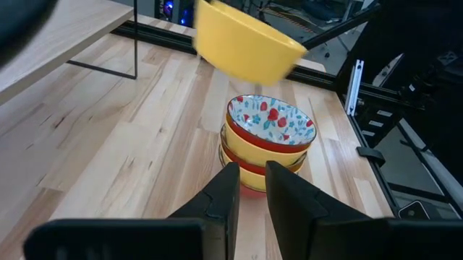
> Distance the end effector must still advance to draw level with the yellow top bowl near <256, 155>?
About 6.0 inches.
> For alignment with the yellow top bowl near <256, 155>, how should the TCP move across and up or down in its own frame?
Right: 0.6 inches, down: 2.5 inches.
